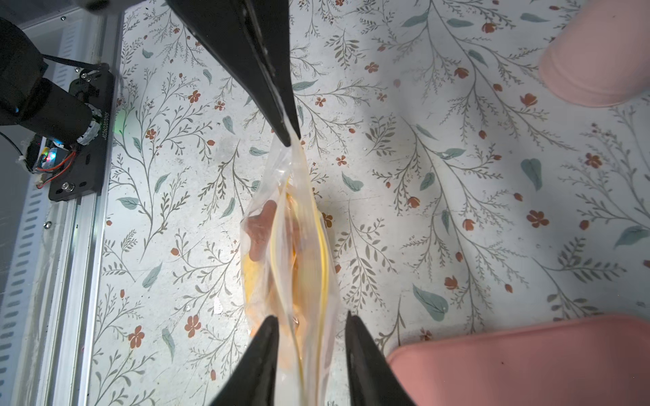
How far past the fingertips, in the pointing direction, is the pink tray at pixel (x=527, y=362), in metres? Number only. 0.047
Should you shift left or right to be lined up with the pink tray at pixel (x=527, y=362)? right
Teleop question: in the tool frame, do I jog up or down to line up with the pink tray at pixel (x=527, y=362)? down
